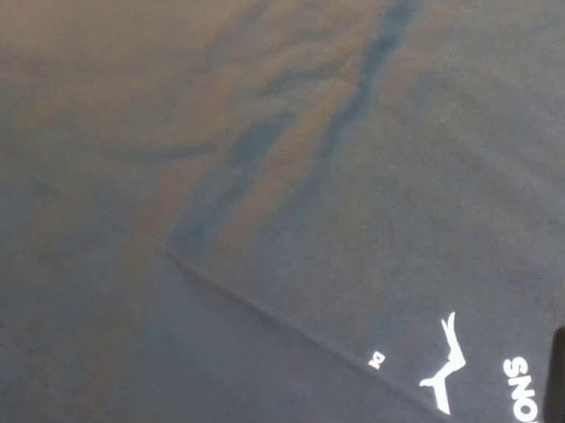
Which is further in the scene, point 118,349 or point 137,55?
point 137,55

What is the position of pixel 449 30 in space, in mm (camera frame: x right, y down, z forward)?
(78, -85, 305)

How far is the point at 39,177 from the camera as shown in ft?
0.88

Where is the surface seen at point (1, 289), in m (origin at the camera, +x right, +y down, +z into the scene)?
(-0.099, 0.028, 0.253)

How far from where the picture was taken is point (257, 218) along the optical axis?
269 millimetres

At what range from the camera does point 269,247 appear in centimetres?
26.5

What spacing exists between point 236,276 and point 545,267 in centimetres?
12.8

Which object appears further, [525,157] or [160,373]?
[525,157]

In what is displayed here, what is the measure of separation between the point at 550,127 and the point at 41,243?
218mm

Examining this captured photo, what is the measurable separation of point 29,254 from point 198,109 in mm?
86

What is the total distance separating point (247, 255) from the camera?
0.26 m

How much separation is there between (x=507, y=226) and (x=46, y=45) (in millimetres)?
206

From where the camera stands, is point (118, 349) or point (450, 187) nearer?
point (118, 349)

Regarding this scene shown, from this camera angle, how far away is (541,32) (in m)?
0.31

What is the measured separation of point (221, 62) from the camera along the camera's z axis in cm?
29.1

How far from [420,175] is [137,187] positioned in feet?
0.38

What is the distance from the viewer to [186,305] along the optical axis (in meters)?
0.26

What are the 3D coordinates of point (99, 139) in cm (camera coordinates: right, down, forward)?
(-7.2, -2.9, 27.5)

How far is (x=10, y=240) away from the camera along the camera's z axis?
0.26 meters

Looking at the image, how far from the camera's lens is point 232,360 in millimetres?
250

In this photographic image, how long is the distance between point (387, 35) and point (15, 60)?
6.17 inches
